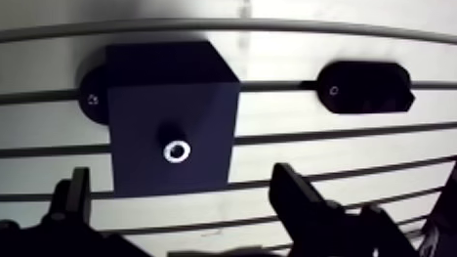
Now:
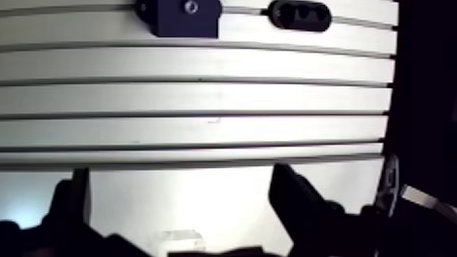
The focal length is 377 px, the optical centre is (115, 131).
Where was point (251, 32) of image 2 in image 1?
[285, 118]
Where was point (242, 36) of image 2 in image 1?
[270, 126]
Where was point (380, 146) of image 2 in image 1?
[422, 222]
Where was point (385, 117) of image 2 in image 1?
[437, 193]
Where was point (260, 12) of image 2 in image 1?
[303, 84]
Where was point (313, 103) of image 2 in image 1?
[356, 196]
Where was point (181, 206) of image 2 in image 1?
out of view
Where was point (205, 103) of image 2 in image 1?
[201, 215]
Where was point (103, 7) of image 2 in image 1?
[28, 93]
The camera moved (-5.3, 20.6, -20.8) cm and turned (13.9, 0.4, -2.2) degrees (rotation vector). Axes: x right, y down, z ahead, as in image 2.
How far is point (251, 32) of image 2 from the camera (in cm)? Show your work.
In image 1: (285, 118)
Lens distortion: too large to triangulate
Depth ~ 49.5 cm
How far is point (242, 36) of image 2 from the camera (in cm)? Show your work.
In image 1: (270, 126)
Lens distortion: too large to triangulate
Depth ~ 49.7 cm
